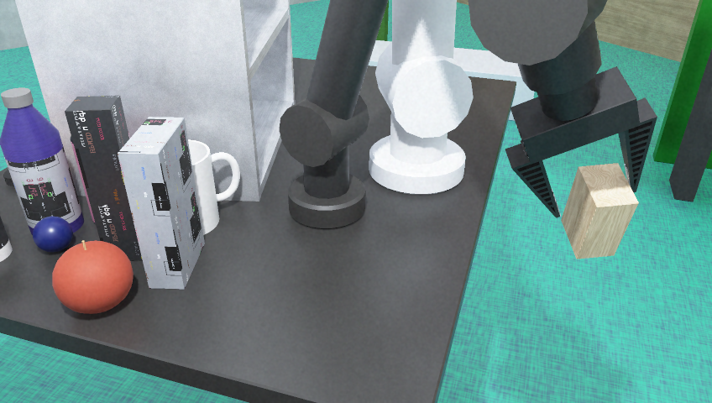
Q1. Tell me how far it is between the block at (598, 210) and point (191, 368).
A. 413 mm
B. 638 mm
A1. A

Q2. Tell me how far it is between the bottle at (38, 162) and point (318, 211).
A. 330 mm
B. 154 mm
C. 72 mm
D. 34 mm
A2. A

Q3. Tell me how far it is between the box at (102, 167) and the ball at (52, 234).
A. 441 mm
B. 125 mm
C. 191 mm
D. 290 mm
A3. B

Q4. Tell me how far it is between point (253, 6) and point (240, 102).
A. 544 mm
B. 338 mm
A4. B

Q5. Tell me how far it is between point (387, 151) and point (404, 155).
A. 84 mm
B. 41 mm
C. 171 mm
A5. B

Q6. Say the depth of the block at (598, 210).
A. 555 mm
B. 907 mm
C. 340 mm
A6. A

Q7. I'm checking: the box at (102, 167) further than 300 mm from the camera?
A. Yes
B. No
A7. A

